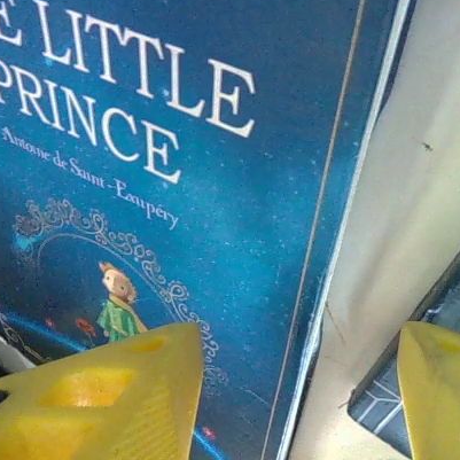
Q: How far should I advance the hand so its fingertips are level with the book seen at (157, 82) (inches)?
A: 1.0 inches
Q: Is the book seen at (157, 82) leftward or rightward of the gripper?
A: left
Q: How far is the book seen at (157, 82) displaced vertically from the end effector's aim, in the end effector frame (inches)?
A: up by 1.9 inches
